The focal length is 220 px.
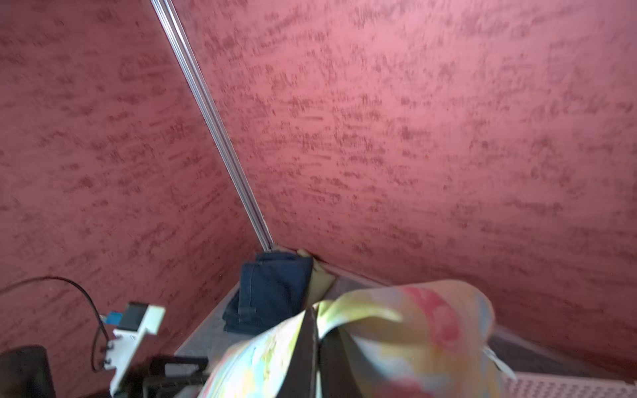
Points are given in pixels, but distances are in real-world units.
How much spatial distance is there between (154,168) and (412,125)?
625mm

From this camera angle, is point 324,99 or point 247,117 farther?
point 247,117

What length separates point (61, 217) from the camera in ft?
1.514

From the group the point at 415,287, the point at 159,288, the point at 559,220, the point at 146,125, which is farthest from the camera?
the point at 159,288

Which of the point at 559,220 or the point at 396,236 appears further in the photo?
the point at 396,236

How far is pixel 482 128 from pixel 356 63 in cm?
21.6

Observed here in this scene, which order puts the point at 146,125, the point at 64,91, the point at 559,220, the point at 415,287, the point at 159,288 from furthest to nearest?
the point at 159,288 → the point at 146,125 → the point at 64,91 → the point at 559,220 → the point at 415,287

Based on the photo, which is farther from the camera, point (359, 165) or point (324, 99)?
point (359, 165)

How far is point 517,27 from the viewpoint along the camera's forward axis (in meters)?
0.260

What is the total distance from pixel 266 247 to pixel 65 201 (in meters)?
0.592

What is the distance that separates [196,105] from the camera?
0.653 meters

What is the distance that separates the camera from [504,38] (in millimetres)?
270

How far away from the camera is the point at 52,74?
16.83 inches

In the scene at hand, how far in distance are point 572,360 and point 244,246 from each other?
89.4cm

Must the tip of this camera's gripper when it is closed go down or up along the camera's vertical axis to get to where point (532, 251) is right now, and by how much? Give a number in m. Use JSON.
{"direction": "down", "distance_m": 0.040}

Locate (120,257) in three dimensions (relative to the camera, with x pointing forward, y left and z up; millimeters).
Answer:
(552, 479, -144)

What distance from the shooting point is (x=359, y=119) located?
42.9 centimetres

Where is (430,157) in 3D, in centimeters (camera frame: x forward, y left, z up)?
(39.1, -20.3, 6.1)

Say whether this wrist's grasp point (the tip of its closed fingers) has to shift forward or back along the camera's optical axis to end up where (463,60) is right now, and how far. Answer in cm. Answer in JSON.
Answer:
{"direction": "forward", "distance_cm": 20.5}

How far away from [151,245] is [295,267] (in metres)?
0.402

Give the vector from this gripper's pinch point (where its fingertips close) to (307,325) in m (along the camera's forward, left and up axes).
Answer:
(-0.014, 0.003, 0.006)

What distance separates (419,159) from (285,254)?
0.536 m

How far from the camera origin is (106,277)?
53.5cm

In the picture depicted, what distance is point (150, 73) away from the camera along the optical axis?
55.4 cm

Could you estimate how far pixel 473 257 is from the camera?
17.73 inches

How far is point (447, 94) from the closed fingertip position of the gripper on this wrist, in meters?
0.360

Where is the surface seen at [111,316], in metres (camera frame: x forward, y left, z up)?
(0.297, 0.270, -0.151)
